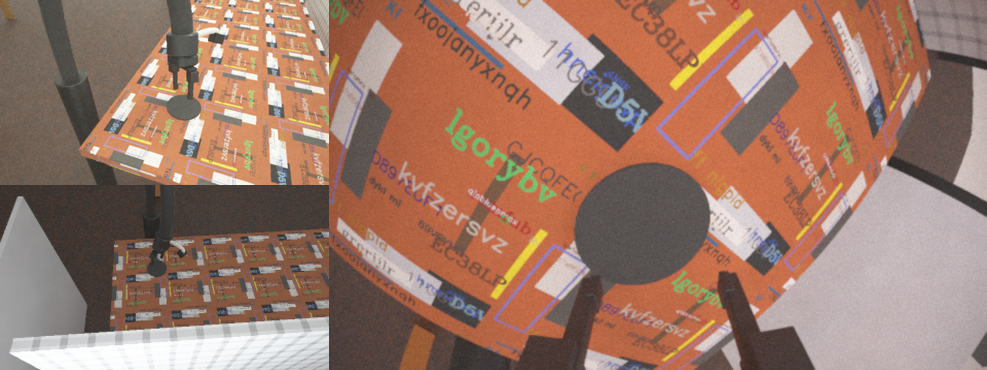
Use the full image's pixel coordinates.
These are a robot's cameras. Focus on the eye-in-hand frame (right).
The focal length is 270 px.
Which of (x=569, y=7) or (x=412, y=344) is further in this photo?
(x=412, y=344)

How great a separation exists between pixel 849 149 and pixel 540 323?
30.8 centimetres

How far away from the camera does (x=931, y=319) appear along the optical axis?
0.271 m

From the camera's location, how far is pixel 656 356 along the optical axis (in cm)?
24.0

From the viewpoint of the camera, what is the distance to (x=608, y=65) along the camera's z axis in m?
0.129

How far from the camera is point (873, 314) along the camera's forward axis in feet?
1.222

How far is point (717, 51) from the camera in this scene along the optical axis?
143 mm

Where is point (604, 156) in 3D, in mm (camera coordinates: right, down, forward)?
(-30, -16, 147)

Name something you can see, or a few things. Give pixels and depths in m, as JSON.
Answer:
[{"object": "coaster", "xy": [642, 223], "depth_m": 0.167}]

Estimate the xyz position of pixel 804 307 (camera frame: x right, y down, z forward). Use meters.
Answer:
(0.321, 0.269, 0.494)

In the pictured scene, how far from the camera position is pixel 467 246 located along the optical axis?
0.459 feet

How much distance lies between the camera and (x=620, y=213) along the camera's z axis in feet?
0.523

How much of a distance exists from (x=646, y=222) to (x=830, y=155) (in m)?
0.170

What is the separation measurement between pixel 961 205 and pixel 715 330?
59.7 cm

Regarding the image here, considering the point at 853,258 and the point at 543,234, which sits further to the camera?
the point at 853,258

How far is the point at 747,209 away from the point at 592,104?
5.22 inches

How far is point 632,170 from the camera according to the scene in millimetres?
152

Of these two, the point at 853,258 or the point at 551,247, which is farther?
the point at 853,258
